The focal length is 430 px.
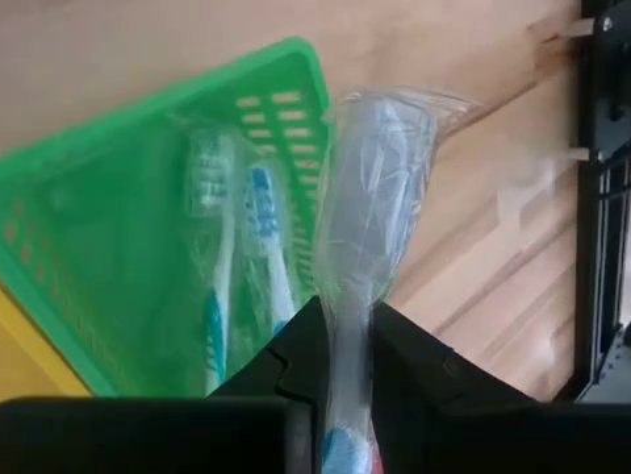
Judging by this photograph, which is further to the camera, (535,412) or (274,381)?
(274,381)

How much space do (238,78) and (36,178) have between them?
0.083 metres

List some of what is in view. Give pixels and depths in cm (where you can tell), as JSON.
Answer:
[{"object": "wrapped toothbrush", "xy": [347, 310], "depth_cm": 9.6}, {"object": "clear wrapper", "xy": [364, 184]}, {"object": "green basket", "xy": [92, 184], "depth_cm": 16.3}]

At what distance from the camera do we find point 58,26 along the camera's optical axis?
147 millimetres

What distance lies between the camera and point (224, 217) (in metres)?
0.175

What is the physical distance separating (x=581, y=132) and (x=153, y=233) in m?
0.380

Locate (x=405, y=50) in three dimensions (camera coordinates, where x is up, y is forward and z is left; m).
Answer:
(0.106, 0.244, -0.051)

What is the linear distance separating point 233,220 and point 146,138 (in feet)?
0.155

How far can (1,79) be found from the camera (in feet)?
0.462

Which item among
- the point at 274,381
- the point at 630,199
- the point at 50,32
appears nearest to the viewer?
the point at 274,381

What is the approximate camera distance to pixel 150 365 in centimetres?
19.3

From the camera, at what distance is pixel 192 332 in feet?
0.663

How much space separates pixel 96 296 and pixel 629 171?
47.6 cm

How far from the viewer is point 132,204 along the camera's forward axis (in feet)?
0.568

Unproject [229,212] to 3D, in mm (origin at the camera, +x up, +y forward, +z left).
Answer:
(10, 173, 35)

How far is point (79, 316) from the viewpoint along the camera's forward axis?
0.551 feet

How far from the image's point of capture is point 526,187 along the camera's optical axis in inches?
14.15

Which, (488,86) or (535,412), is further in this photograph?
(488,86)
